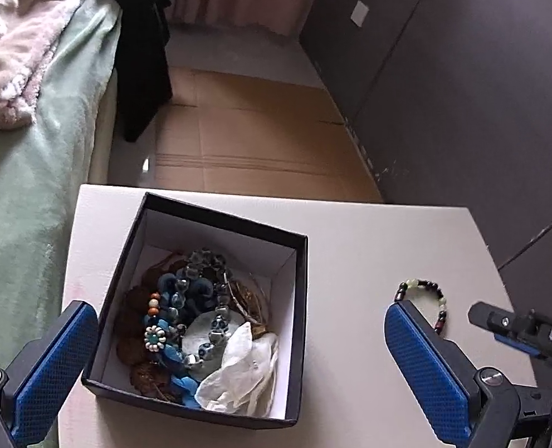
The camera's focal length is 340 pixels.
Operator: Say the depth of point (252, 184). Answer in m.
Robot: Looks like 0.917 meters.
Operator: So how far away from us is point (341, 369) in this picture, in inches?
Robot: Around 9.1 inches.
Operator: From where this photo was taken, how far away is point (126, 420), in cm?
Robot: Somewhere near 16.3 centimeters.
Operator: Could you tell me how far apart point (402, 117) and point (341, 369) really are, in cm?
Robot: Approximately 91.6 centimeters.
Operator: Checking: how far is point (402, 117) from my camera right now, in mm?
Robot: 967 millimeters, roughly.
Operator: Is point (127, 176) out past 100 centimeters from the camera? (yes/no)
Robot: No
